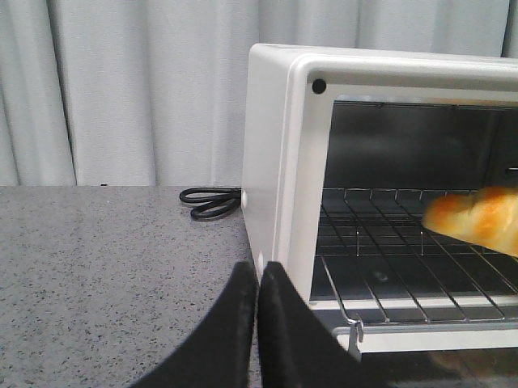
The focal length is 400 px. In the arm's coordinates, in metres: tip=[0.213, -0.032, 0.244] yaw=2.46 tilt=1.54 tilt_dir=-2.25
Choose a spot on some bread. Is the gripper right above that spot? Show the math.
Bread: pixel (481, 218)
Going straight down, the gripper lands: below the image
Gap right in the image ~ 0.159 m
Gap up in the image ~ 0.160 m
Image right, in the arm's axes = (cos(yaw), sin(yaw)) = (cos(2.46), sin(2.46)) = (-0.777, 0.630)
Image up, in the arm's axes = (-sin(yaw), cos(yaw)) = (-0.630, -0.777)
Move = gap right * image right + gap up * image up = 0.159 * (-0.777, 0.630) + 0.160 * (-0.630, -0.777) = (-0.224, -0.024) m
Goal = tip + move = (0.213, -0.032) + (-0.224, -0.024) = (-0.011, -0.056) m
Distance to move = sqrt((-0.224)**2 + (-0.024)**2) = 0.225 m
Lined up (within 0.02 m)? 0.225 >= 0.02, so no
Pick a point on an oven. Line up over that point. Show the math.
Oven: pixel (360, 135)
Going straight down, the gripper lands: below the image
Gap right in the image ~ 0.123 m
Gap up in the image ~ 0.364 m
Image right, in the arm's axes = (cos(yaw), sin(yaw)) = (cos(2.46), sin(2.46)) = (-0.777, 0.630)
Image up, in the arm's axes = (-sin(yaw), cos(yaw)) = (-0.630, -0.777)
Move = gap right * image right + gap up * image up = 0.123 * (-0.777, 0.630) + 0.364 * (-0.630, -0.777) = (-0.325, -0.205) m
Goal = tip + move = (0.213, -0.032) + (-0.325, -0.205) = (-0.112, -0.237) m
Distance to move = sqrt((-0.325)**2 + (-0.205)**2) = 0.384 m
Lined up before the move (within 0.02 m)? 0.384 >= 0.02, so no
